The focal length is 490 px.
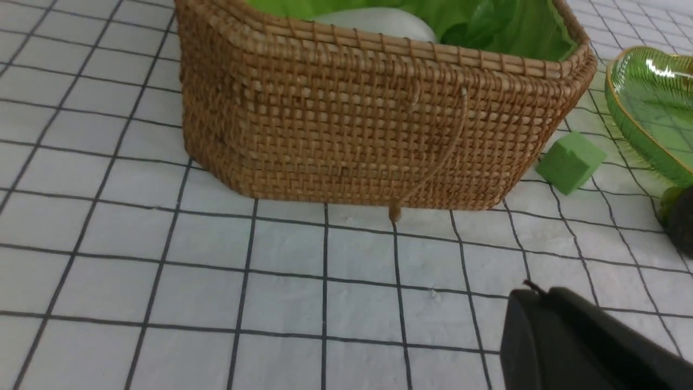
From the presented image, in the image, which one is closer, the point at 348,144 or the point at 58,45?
the point at 348,144

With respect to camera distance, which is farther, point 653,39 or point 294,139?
point 653,39

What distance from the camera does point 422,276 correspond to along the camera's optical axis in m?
0.32

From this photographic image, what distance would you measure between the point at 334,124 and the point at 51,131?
0.20 metres

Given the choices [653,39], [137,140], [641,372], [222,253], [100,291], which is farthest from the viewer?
[653,39]

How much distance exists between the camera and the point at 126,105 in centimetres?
36.5

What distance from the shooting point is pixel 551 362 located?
84 mm

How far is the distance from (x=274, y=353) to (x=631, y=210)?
324 mm

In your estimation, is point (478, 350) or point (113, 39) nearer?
point (478, 350)

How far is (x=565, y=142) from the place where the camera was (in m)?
0.40

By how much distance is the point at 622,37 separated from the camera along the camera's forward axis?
642 millimetres

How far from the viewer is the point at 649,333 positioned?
0.33m

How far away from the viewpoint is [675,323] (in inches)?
13.40

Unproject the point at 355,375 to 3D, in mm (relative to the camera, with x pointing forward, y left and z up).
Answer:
(266, -4, -95)

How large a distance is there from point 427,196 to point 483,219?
2.02 inches

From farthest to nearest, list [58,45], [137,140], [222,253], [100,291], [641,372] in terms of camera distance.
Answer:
[58,45] > [137,140] > [222,253] > [100,291] > [641,372]

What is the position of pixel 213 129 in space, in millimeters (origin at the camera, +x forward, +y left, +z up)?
(309, 86, 45)

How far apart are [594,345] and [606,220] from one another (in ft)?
1.15

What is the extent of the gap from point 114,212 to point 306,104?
5.42 inches

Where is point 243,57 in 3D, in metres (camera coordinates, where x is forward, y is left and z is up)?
(0.255, 0.055, 0.075)

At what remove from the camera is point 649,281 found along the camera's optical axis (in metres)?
0.36

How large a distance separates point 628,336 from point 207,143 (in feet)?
0.92

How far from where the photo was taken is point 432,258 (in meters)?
0.33
